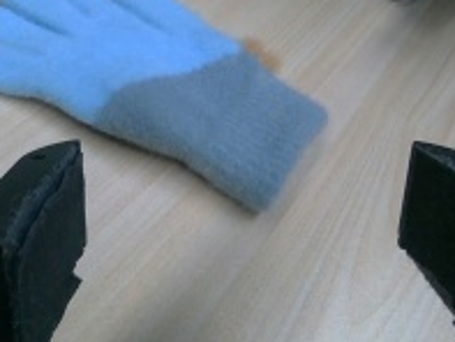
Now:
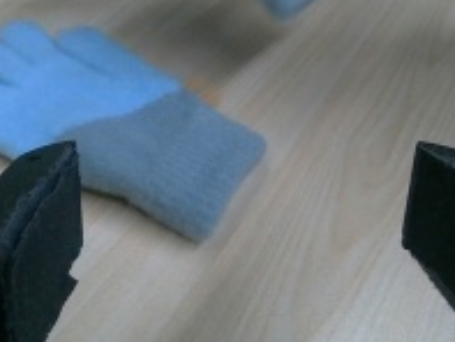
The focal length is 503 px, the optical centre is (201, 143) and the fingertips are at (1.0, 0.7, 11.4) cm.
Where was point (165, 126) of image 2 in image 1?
[226, 89]
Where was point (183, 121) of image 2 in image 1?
[244, 85]
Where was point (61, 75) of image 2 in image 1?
[117, 27]
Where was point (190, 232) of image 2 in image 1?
[250, 202]
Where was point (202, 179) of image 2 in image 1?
[265, 147]
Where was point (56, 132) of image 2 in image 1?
[114, 88]
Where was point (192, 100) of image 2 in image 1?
[253, 64]
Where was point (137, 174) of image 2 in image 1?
[198, 138]
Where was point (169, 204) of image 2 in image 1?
[231, 172]
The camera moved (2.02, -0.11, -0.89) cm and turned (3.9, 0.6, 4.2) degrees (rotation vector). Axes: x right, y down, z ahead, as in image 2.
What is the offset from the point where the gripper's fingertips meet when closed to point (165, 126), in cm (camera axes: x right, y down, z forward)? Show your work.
Same point in image 1: (226, 89)
Lens distortion: small
With the camera's turn undone = (226, 89) rotated by (-3.9, -0.6, -4.2) degrees = (218, 122)
Shift in x = 218 - 165 = 53 px
Pixels from centre = 218 - 201 = 17 px
Depth = (focal length * move right - pixels from centre * move ahead) / shift = (503 * 2.02 - 17 * (-0.89)) / 53 = (1016.06 - (-15.13)) / 53 = 1031.19 / 53 = 19.5 cm
Right of the camera = (x - centre x) * depth / focal length = (165 - 201) * 19.5 / 503 = -1.4 cm
Down from the camera = (y - centre y) * depth / focal length = (126 - 143) * 19.5 / 503 = -0.7 cm
From the fingertips = (right, down, depth) - fingertips = (-1.4, -0.7, 19.5) - (1.0, 0.7, 11.4) = (-2.4, -1.4, 8.1) cm
Is that point where the fingertips would close? no
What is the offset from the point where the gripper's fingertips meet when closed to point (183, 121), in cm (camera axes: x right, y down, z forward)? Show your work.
Same point in image 1: (244, 85)
Lens distortion: small
With the camera's turn undone = (244, 85) rotated by (-3.9, -0.6, -4.2) degrees = (235, 117)
Shift in x = 235 - 183 = 52 px
Pixels from centre = 235 - 201 = 34 px
Depth = (focal length * move right - pixels from centre * move ahead) / shift = (503 * 2.02 - 34 * (-0.89)) / 52 = (1016.06 - (-30.26)) / 52 = 1046.32 / 52 = 20.1 cm
Right of the camera = (x - centre x) * depth / focal length = (183 - 201) * 20.1 / 503 = -0.7 cm
Down from the camera = (y - centre y) * depth / focal length = (121 - 143) * 20.1 / 503 = -0.9 cm
From the fingertips = (right, down, depth) - fingertips = (-0.7, -0.9, 20.1) - (1.0, 0.7, 11.4) = (-1.7, -1.6, 8.7) cm
Is that point where the fingertips would close? no
